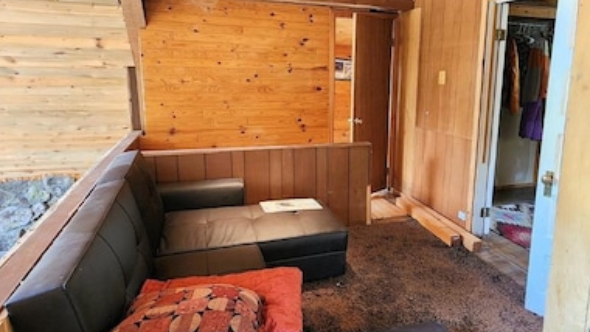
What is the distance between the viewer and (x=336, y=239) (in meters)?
2.84

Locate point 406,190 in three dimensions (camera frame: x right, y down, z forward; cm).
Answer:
(118, 25, 460)

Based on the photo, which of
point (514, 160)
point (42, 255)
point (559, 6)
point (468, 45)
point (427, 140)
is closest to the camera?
point (42, 255)

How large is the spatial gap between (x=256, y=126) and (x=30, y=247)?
3.12 meters

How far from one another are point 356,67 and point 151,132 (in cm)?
206

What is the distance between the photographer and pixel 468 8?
336cm

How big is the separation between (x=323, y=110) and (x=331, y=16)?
3.23 feet

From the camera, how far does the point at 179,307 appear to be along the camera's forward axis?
1.48 metres

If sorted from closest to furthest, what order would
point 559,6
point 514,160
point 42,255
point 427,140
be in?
point 42,255 → point 559,6 → point 427,140 → point 514,160

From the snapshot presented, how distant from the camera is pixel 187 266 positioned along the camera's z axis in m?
2.35

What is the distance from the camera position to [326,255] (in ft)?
9.34

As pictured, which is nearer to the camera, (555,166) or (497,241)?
(555,166)

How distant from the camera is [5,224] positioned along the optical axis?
17.6 feet

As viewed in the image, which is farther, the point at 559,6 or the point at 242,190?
the point at 242,190

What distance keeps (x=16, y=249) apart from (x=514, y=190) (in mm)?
4751

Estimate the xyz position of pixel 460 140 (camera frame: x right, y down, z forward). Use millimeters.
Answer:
(1379, -212, 3553)

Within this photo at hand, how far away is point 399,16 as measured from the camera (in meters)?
4.43

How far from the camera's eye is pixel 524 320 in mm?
2374

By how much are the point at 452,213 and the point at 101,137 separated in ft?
11.3

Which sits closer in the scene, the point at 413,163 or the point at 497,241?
the point at 497,241

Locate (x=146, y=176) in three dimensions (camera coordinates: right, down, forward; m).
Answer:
(-0.87, 0.06, 2.90)

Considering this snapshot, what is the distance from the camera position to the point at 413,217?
406 cm

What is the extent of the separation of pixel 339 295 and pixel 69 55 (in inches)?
119
